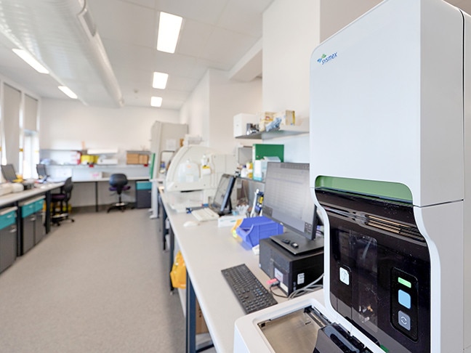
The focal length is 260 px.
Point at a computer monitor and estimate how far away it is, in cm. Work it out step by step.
Pixel: (290, 197)
Edges: (275, 162), (309, 239)
Size in pixels = √((309 - 275)² + (239 - 162)²) = 84 px
Real size ≈ 43.8 cm
Distance = focal length × real size / size in pixels = 260 × 43.8 / 84 = 135.6 cm
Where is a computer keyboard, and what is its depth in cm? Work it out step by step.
Pixel: (248, 288)
Edges: (228, 268), (265, 307)
Size in pixels = √((265 - 228)² + (307 - 268)²) = 54 px
Real size ≈ 24.6 cm
Distance = focal length × real size / size in pixels = 260 × 24.6 / 54 = 118.4 cm
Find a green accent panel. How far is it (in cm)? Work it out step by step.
Pixel: (366, 187)
Edges: (315, 180), (411, 193)
Size in pixels = √((411 - 315)² + (193 - 180)²) = 97 px
Real size ≈ 27.1 cm
Distance = focal length × real size / size in pixels = 260 × 27.1 / 97 = 72.6 cm
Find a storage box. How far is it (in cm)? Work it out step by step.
Pixel: (257, 230)
Edges: (238, 234), (280, 224)
Size in pixels = √((280 - 238)² + (234 - 224)²) = 43 px
Real size ≈ 28.3 cm
Distance = focal length × real size / size in pixels = 260 × 28.3 / 43 = 171.1 cm
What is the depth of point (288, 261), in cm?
113.9
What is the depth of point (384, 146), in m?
0.661
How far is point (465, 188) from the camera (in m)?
0.663
